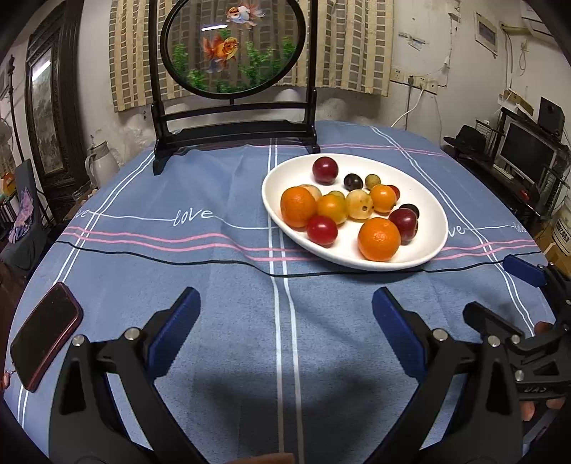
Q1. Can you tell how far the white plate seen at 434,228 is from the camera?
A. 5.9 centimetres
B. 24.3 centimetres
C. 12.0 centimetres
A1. B

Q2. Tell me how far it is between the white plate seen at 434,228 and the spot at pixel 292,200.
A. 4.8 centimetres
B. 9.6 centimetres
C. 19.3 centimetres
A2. C

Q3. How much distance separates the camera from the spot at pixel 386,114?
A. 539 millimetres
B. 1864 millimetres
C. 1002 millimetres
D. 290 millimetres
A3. C

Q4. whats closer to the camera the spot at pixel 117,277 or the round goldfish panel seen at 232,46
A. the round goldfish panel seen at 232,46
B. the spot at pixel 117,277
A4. B

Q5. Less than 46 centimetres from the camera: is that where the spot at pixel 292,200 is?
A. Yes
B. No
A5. A

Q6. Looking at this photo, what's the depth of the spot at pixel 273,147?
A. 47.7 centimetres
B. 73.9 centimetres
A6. A

